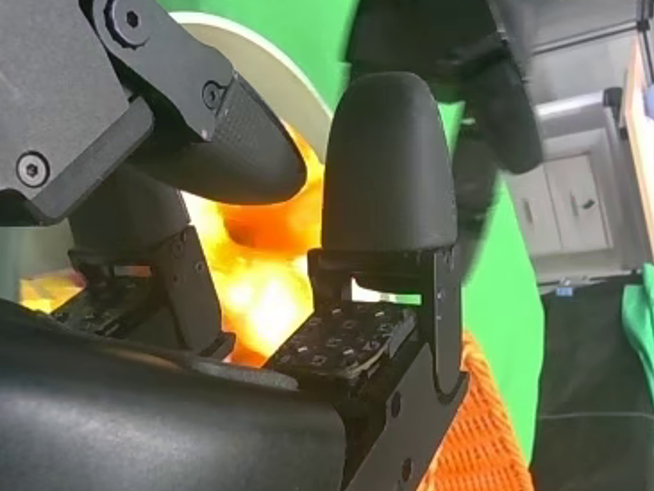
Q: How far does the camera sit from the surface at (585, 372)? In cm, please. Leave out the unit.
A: 112.7
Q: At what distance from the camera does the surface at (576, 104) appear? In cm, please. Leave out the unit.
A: 199.4
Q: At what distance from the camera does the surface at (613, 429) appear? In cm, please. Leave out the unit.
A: 102.9
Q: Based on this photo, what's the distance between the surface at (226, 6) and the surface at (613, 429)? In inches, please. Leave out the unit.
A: 35.9
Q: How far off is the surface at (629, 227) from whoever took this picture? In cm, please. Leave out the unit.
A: 204.2
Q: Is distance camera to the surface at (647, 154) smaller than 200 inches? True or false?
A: true
